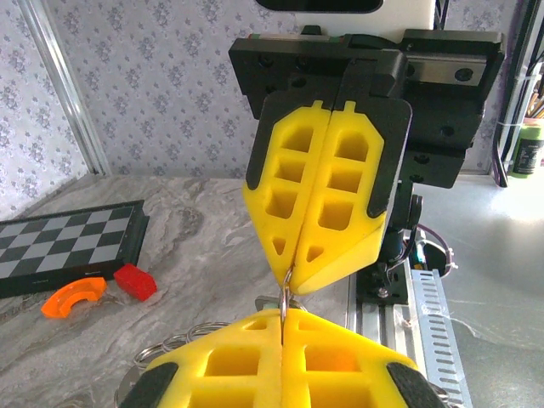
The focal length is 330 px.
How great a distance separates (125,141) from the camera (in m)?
0.915

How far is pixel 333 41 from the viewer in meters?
0.130

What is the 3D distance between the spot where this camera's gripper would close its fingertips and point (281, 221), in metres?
0.036

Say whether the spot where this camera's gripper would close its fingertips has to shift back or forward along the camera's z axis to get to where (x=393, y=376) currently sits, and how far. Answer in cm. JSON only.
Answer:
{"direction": "back", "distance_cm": 3.4}

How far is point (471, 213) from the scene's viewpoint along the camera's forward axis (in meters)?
0.606

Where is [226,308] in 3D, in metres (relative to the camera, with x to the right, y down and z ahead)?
(-0.070, 0.146, 0.471)

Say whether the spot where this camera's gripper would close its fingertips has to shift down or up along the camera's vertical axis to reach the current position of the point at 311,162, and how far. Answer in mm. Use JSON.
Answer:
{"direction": "up", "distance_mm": 49}

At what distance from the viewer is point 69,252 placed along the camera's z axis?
54.1cm

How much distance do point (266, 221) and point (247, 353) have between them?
2.04 inches

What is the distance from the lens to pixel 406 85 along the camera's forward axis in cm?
13.2

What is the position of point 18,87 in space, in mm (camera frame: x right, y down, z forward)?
(-582, -265, 745)

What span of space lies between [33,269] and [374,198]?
58.5 cm

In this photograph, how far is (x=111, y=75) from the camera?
2.683 feet

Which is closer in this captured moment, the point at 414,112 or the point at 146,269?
the point at 414,112

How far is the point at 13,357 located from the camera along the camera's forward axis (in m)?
0.429

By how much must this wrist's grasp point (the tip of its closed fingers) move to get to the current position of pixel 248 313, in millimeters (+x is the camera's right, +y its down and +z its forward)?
(-39, 115, 367)

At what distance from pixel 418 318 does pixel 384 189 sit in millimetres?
388

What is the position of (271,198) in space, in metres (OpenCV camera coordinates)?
(-0.002, -0.002, 0.120)

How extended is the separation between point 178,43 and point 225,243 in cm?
47.4

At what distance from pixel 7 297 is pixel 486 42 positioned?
67.2cm

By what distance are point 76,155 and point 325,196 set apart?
0.982 m

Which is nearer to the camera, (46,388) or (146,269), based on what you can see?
(46,388)

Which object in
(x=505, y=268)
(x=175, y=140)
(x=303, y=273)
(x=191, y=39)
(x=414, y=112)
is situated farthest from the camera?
(x=175, y=140)

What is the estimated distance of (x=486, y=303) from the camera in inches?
17.32

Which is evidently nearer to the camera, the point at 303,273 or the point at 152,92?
the point at 303,273

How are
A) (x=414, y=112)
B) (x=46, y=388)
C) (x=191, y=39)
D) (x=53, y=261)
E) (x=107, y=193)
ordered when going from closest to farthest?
1. (x=414, y=112)
2. (x=46, y=388)
3. (x=53, y=261)
4. (x=191, y=39)
5. (x=107, y=193)

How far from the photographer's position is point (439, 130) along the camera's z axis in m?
0.139
